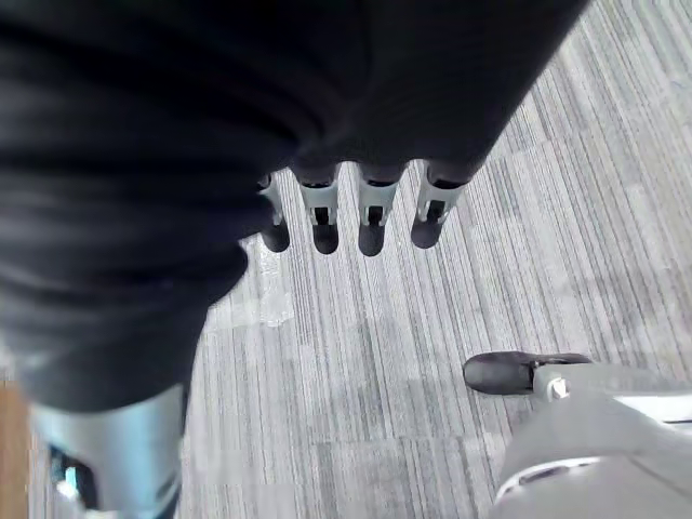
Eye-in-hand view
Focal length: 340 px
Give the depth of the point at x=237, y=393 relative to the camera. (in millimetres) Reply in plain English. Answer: Somewhere near 687 mm.
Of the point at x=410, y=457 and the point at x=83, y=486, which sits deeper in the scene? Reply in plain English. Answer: It would be the point at x=410, y=457.
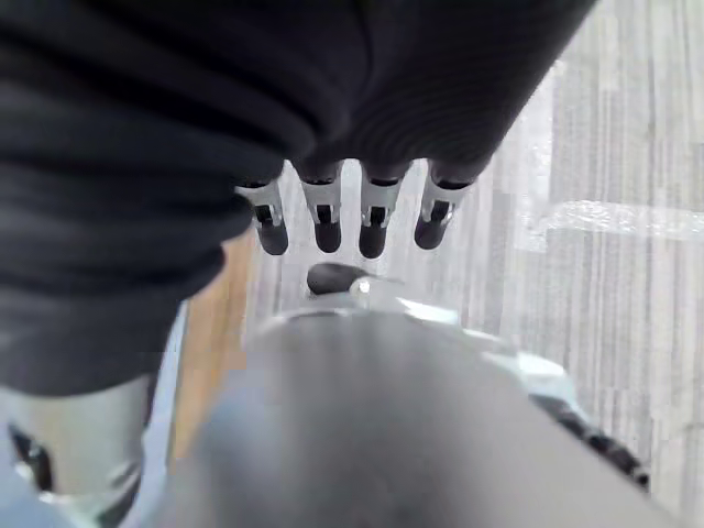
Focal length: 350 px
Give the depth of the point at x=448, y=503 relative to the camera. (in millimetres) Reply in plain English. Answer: Somewhere near 77 mm.
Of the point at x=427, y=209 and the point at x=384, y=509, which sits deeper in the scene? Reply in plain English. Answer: It would be the point at x=427, y=209.
